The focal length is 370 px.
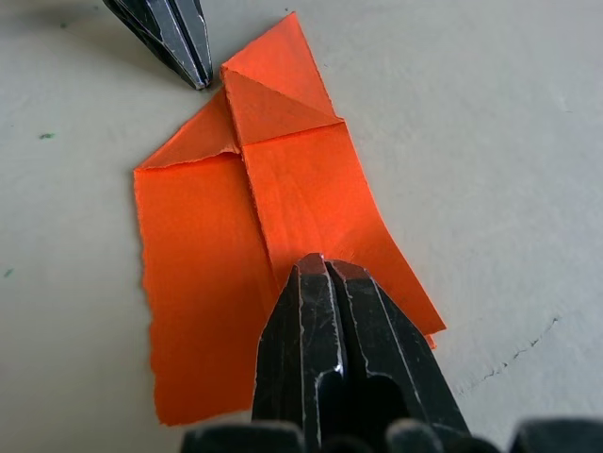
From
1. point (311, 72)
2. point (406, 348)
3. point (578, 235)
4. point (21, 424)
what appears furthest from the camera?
point (311, 72)

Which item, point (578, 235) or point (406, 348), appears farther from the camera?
point (578, 235)

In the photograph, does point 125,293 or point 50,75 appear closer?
point 125,293

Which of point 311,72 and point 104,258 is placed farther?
point 311,72

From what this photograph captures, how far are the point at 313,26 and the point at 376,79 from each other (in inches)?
1.54

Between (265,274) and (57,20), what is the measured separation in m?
0.140

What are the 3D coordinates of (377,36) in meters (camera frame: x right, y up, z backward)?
(0.033, 0.082, -0.159)

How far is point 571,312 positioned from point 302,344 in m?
0.096

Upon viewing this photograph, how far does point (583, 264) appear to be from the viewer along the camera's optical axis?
11.8 centimetres

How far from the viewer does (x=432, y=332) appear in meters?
0.103

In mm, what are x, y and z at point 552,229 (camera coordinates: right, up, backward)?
(85, -2, -123)

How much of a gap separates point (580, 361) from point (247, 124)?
0.125 m

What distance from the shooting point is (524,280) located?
4.49 inches

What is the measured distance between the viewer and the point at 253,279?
10.4 cm

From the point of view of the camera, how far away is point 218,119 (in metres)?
0.129

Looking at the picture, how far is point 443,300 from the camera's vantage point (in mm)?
109

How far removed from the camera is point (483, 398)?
0.098 meters

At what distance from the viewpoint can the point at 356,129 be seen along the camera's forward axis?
135 mm

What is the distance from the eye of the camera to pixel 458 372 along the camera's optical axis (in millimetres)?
100

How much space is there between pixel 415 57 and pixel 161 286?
0.135m

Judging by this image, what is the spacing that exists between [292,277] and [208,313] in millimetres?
28

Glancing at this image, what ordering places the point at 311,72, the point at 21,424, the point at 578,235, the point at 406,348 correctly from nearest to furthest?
the point at 406,348 → the point at 21,424 → the point at 578,235 → the point at 311,72

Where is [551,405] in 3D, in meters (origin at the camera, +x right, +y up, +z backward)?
(0.068, -0.049, -0.098)
